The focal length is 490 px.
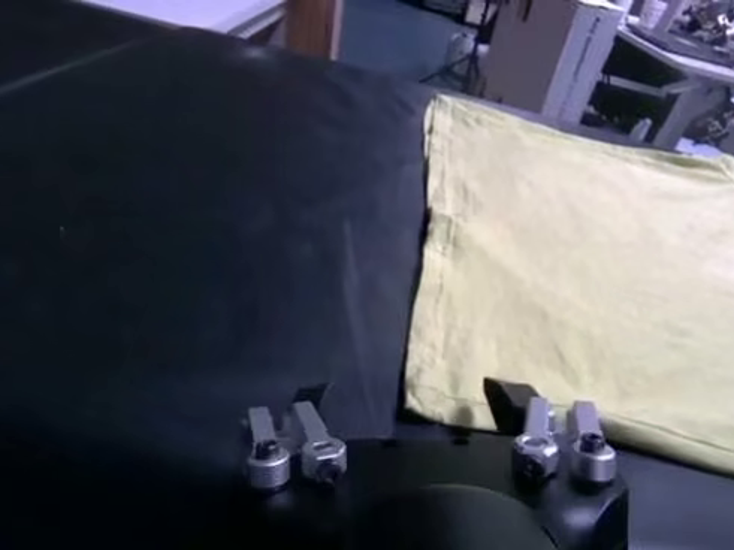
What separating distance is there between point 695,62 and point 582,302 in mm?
1435

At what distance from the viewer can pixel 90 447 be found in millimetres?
193

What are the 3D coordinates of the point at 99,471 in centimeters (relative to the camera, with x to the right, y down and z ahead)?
(-9.9, 7.3, 18.7)

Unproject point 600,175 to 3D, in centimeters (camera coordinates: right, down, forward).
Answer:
(24.7, -10.5, 50.5)

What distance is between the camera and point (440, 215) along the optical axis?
37.5 cm

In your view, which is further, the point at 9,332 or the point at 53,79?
the point at 53,79

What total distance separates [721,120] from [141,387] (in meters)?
2.57

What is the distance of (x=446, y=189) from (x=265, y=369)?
0.24m

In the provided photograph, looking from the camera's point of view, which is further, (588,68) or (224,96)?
(588,68)

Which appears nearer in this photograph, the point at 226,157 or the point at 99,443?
the point at 99,443

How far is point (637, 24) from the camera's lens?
65.95 inches

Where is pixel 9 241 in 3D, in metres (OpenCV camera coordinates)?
(-0.190, -0.018, 0.271)

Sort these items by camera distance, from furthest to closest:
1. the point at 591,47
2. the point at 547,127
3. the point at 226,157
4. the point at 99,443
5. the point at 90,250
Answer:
the point at 591,47, the point at 547,127, the point at 226,157, the point at 90,250, the point at 99,443

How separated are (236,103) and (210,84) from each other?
0.05 meters

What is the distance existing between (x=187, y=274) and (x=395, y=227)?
5.78 inches

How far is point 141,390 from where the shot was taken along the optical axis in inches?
8.48

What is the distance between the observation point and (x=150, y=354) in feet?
0.76

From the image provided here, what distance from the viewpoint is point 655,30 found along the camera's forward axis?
5.395 ft

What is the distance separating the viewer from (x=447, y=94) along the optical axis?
621 millimetres

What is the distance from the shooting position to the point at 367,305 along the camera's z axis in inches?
11.18

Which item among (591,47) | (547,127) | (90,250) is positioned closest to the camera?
(90,250)

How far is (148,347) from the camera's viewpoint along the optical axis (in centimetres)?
23.4

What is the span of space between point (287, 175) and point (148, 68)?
23.4 cm
